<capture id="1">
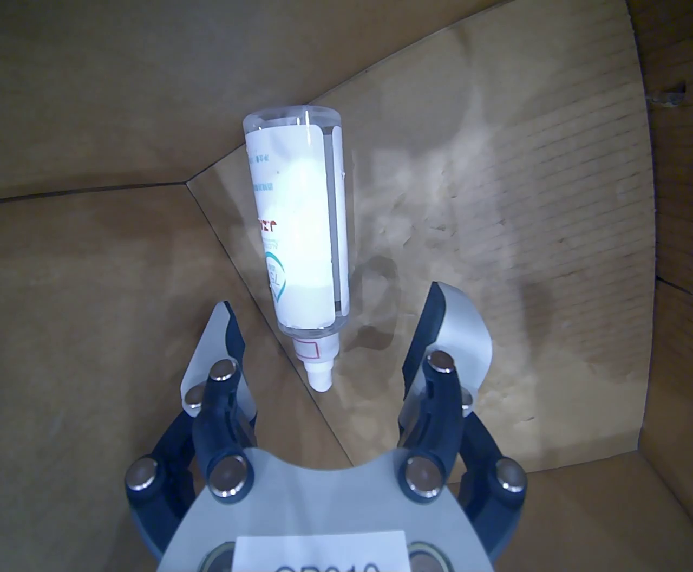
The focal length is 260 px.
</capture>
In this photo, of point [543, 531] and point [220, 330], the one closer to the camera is point [220, 330].
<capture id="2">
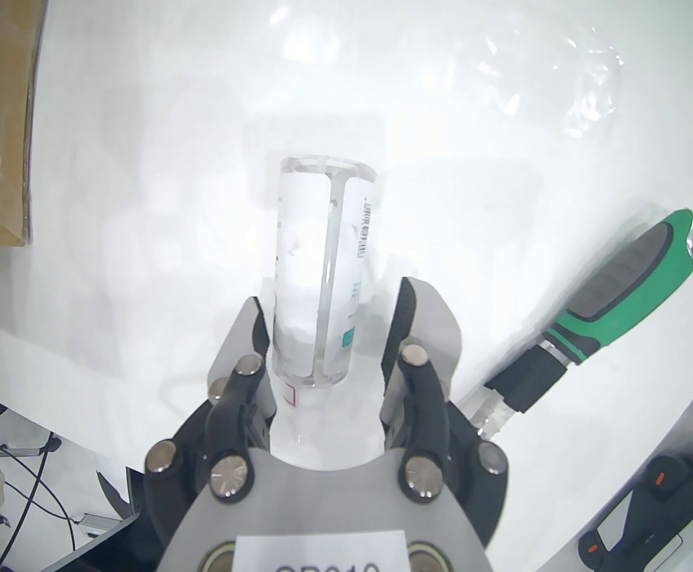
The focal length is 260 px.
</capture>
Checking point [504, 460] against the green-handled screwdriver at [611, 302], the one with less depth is point [504, 460].
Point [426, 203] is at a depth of 5.1 inches.
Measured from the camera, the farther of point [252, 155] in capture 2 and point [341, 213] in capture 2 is point [252, 155] in capture 2.
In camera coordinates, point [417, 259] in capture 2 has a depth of 5.5 inches.
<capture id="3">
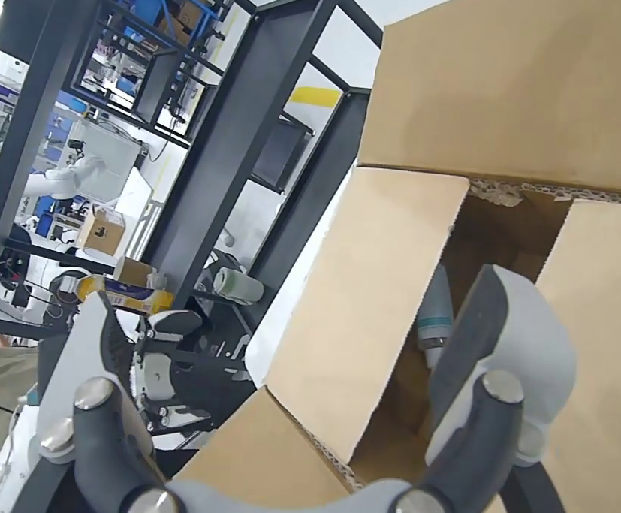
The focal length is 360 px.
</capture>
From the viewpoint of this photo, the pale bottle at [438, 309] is 14.4 inches away.
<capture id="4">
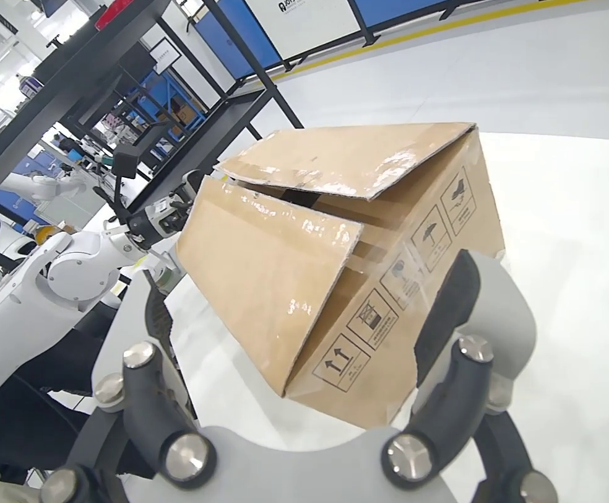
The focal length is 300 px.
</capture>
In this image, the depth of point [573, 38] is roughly 49.2 inches.
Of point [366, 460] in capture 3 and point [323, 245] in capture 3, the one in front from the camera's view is point [366, 460] in capture 3.
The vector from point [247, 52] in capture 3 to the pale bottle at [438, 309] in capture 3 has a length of 32.1 inches.
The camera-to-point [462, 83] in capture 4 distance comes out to 61.1 inches.
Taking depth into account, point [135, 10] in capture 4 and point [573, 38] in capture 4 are 72.6 inches apart.
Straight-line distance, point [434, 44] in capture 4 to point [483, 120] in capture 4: 42.0 inches.
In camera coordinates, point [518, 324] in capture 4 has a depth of 3.0 inches.
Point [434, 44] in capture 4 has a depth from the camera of 77.3 inches.
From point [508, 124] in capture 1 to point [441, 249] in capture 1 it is 2.7 inches.
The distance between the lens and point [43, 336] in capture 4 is 16.7 inches.
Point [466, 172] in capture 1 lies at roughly 5.2 inches from the camera.
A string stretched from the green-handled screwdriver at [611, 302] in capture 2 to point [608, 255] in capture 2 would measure 1.3 inches.
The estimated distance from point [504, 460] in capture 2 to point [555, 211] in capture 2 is 4.8 inches.
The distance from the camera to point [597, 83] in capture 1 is 4.1 inches.
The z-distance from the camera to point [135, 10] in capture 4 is 25.1 inches.
